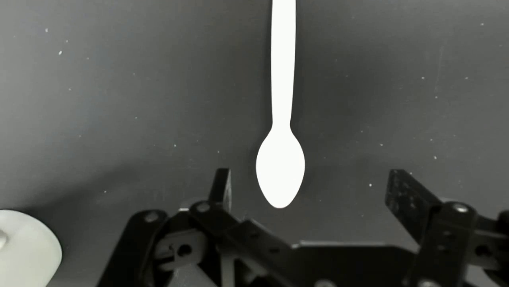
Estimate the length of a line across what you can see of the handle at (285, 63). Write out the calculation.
Physical size ≈ 1.4 cm
Opposite edges: (271, 63), (294, 63)
Size in the image = 294 − 271 = 23 px
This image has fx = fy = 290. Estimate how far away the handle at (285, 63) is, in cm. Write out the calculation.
Depth = focal length × physical size / size in the image = 290 × 1.4 / 23 = 17.7 cm
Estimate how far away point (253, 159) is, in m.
0.199
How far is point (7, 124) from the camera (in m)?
0.192
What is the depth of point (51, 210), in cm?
21.8
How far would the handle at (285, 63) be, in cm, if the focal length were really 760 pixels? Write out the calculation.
Depth = focal length × physical size / size in the image = 760 × 1.4 / 23 = 46.3 cm
